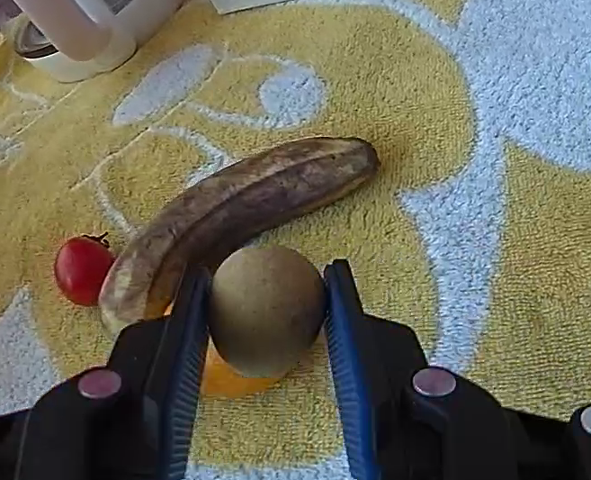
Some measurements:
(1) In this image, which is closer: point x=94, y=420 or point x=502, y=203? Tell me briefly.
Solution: Between point x=94, y=420 and point x=502, y=203, the one more in the foreground is point x=94, y=420.
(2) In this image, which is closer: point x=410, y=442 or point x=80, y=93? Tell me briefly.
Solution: Between point x=410, y=442 and point x=80, y=93, the one more in the foreground is point x=410, y=442.
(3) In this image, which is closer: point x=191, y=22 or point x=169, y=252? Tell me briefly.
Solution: Between point x=191, y=22 and point x=169, y=252, the one more in the foreground is point x=169, y=252.
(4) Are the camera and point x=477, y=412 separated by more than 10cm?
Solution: No
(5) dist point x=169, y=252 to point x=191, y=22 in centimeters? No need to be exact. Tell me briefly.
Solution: Point x=169, y=252 and point x=191, y=22 sit about 21cm from each other.
